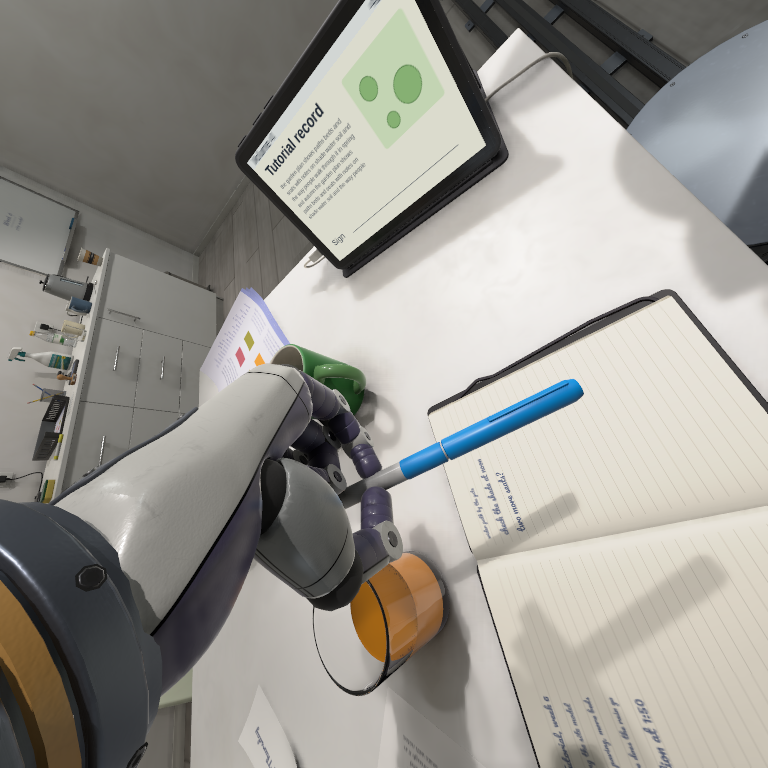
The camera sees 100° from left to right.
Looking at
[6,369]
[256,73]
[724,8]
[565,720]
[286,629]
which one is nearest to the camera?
[565,720]

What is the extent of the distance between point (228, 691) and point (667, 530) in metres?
0.588

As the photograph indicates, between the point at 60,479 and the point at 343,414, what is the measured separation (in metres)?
2.036

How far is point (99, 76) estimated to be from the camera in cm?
216.4

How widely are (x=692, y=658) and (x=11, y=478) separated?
9.039ft

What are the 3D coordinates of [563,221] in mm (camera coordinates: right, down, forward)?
(160, -145, 288)

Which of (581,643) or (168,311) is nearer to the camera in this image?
(581,643)

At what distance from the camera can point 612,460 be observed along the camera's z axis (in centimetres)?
22.2

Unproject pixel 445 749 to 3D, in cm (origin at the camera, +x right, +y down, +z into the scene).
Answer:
(5.0, 29.8, 26.2)

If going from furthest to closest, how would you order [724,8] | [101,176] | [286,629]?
[101,176]
[724,8]
[286,629]

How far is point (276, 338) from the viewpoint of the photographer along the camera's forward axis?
0.568 metres

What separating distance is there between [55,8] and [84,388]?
2.251 m

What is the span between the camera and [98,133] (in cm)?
241.7

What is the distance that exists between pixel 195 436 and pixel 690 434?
266 mm

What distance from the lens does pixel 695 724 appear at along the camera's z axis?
6.96 inches

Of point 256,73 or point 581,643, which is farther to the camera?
point 256,73

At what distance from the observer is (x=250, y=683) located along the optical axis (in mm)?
432

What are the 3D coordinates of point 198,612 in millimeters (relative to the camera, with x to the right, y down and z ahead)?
(-37, 45, 63)

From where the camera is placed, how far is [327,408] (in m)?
0.165

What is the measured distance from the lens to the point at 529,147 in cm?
32.5

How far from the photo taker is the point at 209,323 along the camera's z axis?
2.529m

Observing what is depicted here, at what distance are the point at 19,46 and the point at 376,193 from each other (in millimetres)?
3306

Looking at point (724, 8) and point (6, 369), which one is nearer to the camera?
point (724, 8)
